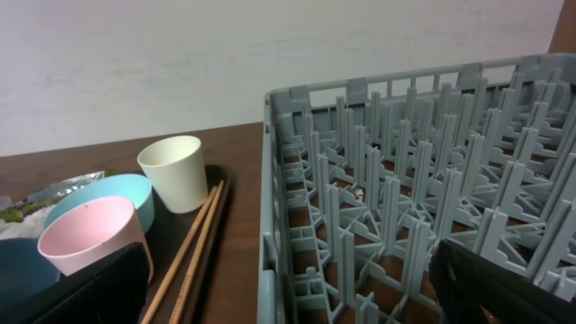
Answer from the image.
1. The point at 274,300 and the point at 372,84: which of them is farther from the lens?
the point at 372,84
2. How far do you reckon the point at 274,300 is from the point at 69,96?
roughly 629 millimeters
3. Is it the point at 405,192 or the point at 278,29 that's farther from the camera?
the point at 278,29
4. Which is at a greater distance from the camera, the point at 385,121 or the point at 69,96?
the point at 69,96
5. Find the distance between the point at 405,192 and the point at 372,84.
roughly 190 millimeters
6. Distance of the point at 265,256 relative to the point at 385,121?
roughly 347 millimeters
